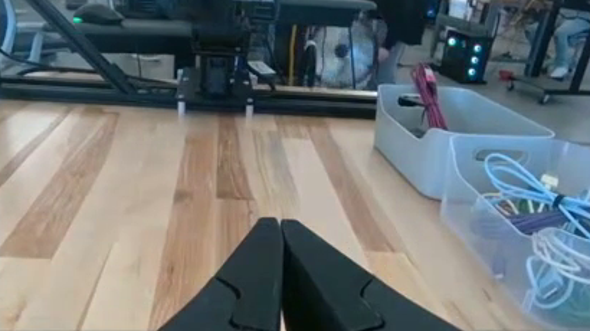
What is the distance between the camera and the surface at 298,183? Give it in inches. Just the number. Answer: 21.3
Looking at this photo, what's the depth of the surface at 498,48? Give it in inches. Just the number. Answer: 185.3
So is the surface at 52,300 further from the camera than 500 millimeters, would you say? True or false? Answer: False.
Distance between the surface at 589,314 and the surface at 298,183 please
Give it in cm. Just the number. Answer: 28.4
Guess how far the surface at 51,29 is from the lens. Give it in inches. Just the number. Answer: 28.5
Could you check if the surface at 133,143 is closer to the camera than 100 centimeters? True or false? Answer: True.
